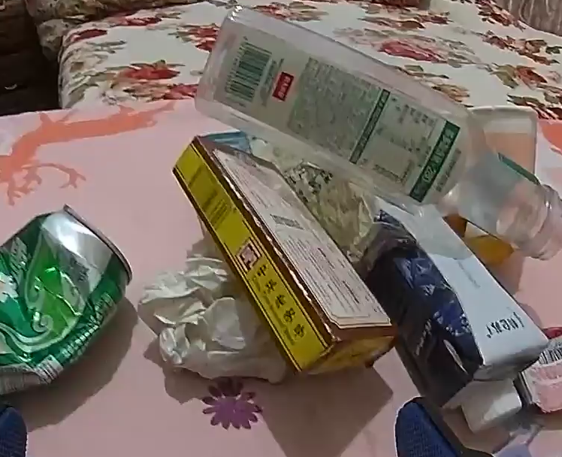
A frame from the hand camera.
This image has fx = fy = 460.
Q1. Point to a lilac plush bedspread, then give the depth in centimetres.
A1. No lilac plush bedspread in view

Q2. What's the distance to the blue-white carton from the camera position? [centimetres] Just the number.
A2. 18.9

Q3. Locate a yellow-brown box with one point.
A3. [280, 258]

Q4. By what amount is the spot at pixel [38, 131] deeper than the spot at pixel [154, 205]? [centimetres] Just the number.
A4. 10.0

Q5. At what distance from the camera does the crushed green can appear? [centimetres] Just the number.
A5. 19.9

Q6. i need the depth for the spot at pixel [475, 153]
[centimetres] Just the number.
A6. 20.6

